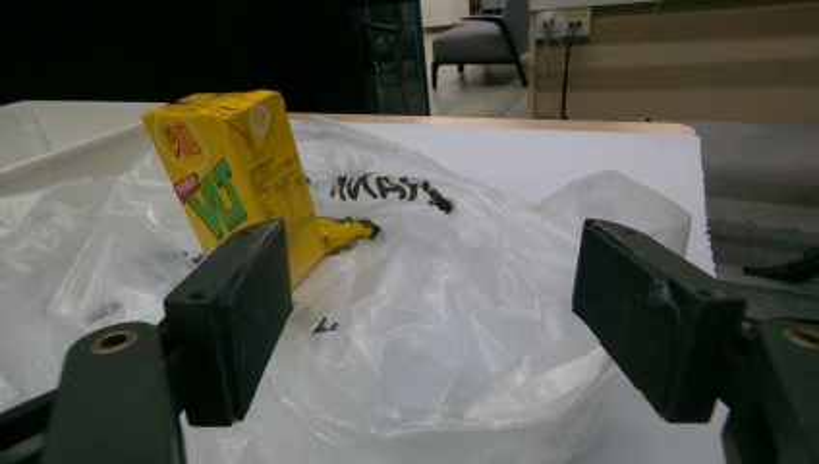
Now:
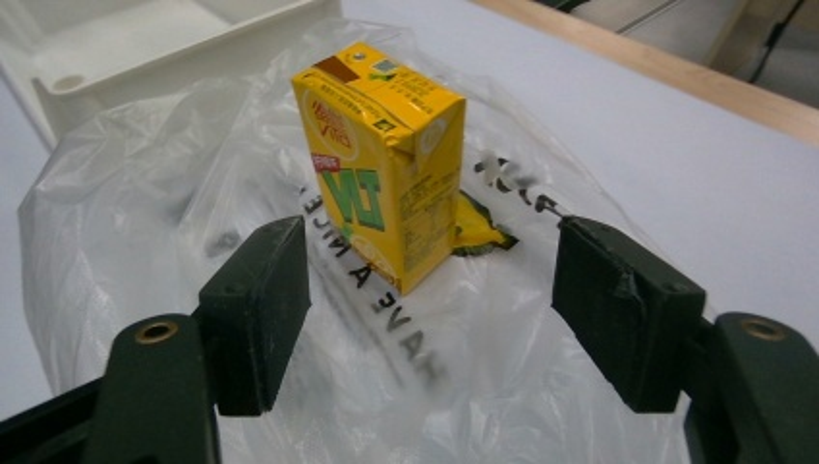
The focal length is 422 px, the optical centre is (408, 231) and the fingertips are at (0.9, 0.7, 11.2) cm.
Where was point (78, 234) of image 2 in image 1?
out of view
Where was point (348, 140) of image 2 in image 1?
[197, 145]
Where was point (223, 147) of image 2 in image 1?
[94, 230]
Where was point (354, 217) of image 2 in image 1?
[223, 227]
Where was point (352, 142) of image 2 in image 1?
[200, 144]
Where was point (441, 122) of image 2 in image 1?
[264, 109]
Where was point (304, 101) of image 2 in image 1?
[156, 132]
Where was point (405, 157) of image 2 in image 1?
[241, 135]
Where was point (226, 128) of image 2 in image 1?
[96, 215]
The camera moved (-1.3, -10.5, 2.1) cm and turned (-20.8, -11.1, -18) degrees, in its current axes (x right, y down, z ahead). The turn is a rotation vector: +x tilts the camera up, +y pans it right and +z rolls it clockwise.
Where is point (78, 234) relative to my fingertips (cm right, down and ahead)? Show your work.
In image 1: out of view, so can't triangulate
Depth ≈ 17.3 cm
Right of the camera ≈ -13.7 cm
Down from the camera ≈ 0.1 cm
Offset = (right, down, depth) − fingertips = (-13.7, 0.1, 17.3) − (0.9, 0.7, 11.2) = (-14.6, -0.6, 6.1) cm
Would closing now pinch that exact spot? no
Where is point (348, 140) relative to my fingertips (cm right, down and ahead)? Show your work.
In image 1: (197, 145)
Lens distortion: small
Without the rotation = (197, 145) rotated by (20.8, 11.1, 18) degrees = (328, -79)
Shift in y = -79 − 140 = -219 px
Pixels from centre = -79 − 231 = -310 px
Depth = (focal length × move down − pixels from centre × move ahead) / shift = (422 × (-10.5) − (-310) × 2.1) / (-219) = (-4431 − (-651)) / (-219) = -3780 / (-219) = 17.3 cm
Right of the camera = (x − centre x) × depth / focal length = (348 − 408) × 17.3 / 422 = -2.5 cm
Down from the camera = (y − centre y) × depth / focal length = (140 − 231) × 17.3 / 422 = -3.7 cm
Offset = (right, down, depth) − fingertips = (-2.5, -3.7, 17.3) − (0.9, 0.7, 11.2) = (-3.4, -4.4, 6.1) cm
Would closing now pinch that exact spot? no
